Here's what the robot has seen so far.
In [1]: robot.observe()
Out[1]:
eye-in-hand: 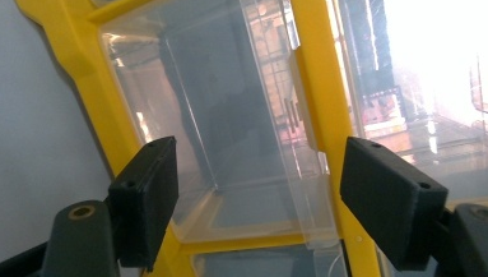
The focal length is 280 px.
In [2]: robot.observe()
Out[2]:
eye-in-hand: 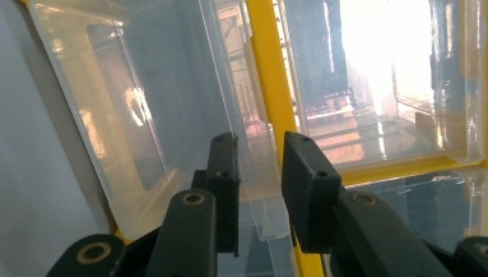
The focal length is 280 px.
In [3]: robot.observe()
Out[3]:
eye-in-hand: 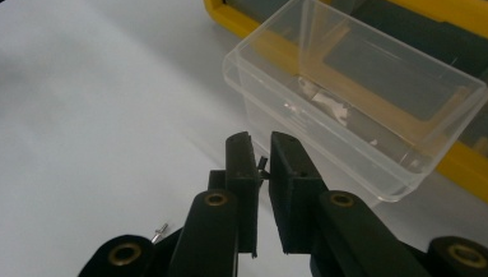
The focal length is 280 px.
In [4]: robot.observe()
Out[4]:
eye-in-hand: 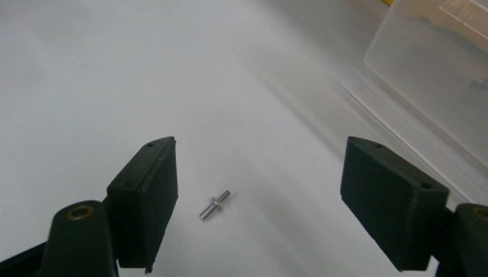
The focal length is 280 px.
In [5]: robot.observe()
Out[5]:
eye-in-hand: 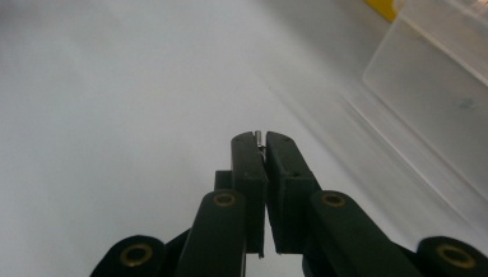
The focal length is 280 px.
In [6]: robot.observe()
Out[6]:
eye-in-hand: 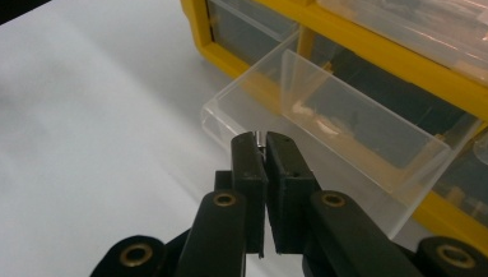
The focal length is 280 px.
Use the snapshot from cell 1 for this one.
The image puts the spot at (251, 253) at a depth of one hundred forty millimetres.
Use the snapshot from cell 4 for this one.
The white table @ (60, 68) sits one hundred ninety-six millimetres from the camera.
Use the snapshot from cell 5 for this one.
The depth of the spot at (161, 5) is two hundred forty-eight millimetres.
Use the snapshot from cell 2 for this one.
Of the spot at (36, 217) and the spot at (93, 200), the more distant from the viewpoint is the spot at (93, 200).
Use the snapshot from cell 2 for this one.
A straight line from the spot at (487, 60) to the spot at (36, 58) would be one hundred ninety-nine millimetres long.
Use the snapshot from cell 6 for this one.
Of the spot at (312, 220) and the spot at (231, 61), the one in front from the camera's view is the spot at (312, 220).
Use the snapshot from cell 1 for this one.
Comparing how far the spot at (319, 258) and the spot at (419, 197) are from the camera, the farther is the spot at (319, 258).
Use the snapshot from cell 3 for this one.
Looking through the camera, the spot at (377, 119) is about two hundred twenty-seven millimetres away.
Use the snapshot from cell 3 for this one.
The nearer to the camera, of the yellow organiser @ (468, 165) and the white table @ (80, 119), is the yellow organiser.
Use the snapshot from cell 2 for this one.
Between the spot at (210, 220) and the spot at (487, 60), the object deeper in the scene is the spot at (487, 60).
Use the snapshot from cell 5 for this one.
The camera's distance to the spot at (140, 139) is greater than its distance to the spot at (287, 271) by thirty-four millimetres.
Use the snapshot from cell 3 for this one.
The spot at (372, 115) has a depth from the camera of two hundred twenty-seven millimetres.
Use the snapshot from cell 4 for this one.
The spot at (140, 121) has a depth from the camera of one hundred seventy-eight millimetres.
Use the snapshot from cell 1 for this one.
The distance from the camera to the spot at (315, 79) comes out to one hundred five millimetres.
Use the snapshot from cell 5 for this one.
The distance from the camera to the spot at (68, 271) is one hundred sixty-eight millimetres.
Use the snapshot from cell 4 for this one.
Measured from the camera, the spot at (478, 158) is one hundred sixty-five millimetres away.
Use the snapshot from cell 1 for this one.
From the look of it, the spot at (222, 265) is one hundred forty-eight millimetres from the camera.
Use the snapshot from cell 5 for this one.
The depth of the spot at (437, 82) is two hundred ten millimetres.
